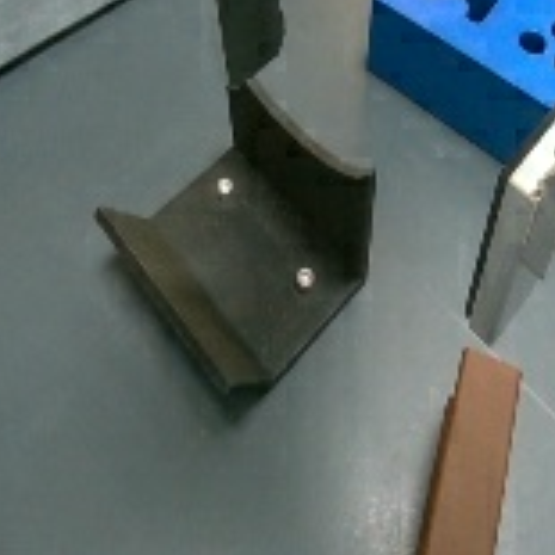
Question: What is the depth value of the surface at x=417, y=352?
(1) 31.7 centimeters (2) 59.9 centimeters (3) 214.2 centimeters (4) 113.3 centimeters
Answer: 1

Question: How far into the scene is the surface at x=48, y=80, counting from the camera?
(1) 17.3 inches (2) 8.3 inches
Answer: 1

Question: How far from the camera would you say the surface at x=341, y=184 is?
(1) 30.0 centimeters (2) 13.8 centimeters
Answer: 1

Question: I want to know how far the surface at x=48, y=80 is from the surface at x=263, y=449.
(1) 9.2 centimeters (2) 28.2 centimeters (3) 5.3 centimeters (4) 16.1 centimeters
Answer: 2

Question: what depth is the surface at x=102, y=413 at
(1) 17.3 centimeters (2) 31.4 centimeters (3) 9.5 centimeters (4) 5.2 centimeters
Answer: 2

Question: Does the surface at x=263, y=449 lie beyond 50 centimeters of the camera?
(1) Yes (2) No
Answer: 2

